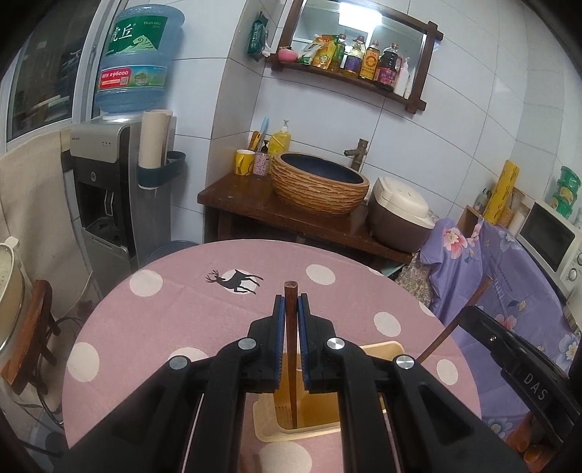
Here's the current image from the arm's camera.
**Is pixel (277, 73) further back in the scene than pixel (400, 360)? Write 1 for yes and 0 for no.**
1

**What is the true 3D distance from pixel (300, 239) to pixel (451, 123)?**
99.5 cm

**What is the depth value of pixel (451, 123)?**
79.6 cm

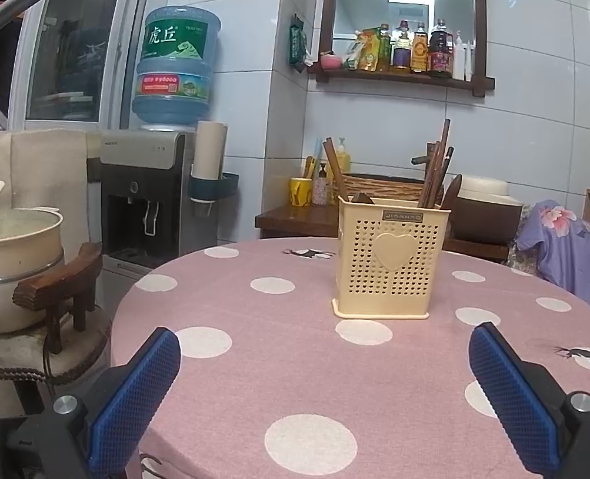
**Is pixel (417, 243) further back in the scene than pixel (497, 399)? Write 1 for yes and 0 for no.**
1

**What is the true 3D distance from pixel (352, 380) to pixel (417, 243)?**
20.0 cm

**What is the depth value of pixel (569, 160)?**
117.6 cm

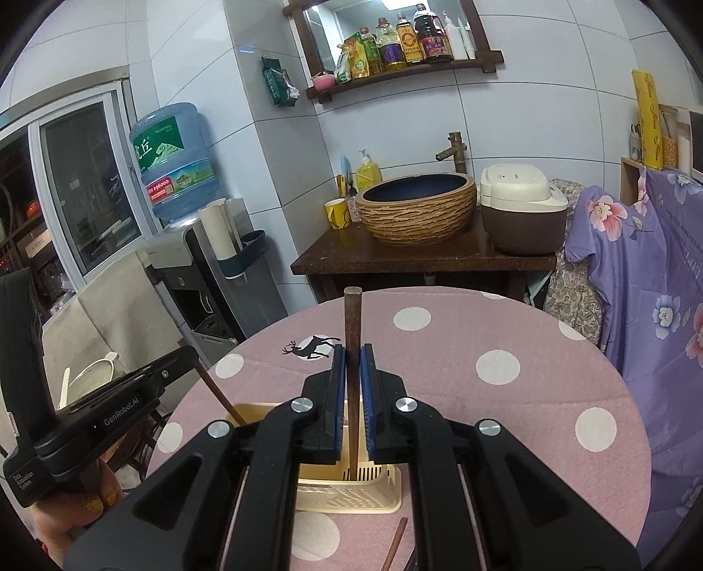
**Is pixel (371, 61) further back in the scene than pixel (316, 105)? Write 1 for yes and 0 for no.**
0

**What is the true 3D distance from pixel (316, 105) to pixel (371, 61)?**
32.4 cm

**What is the depth value of pixel (186, 225)?**
69.7 cm

